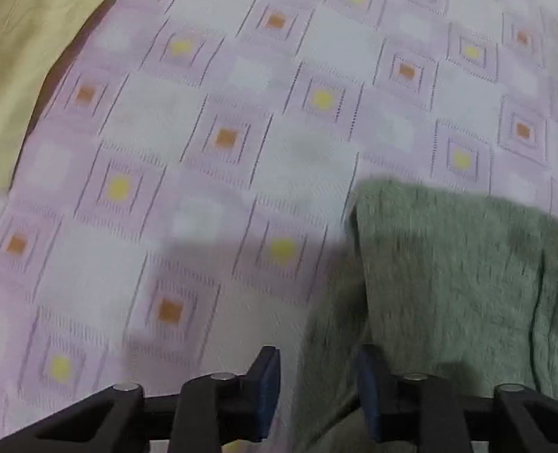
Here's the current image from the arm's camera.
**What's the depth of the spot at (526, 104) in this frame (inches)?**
10.0 in

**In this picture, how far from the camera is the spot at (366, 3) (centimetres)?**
25.6 cm

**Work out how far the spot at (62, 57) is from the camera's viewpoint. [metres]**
0.215 m

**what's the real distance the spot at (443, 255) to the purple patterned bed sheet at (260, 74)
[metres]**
0.133 m

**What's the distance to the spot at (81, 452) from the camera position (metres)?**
0.064 m

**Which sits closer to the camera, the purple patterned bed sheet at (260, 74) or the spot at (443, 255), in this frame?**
the spot at (443, 255)

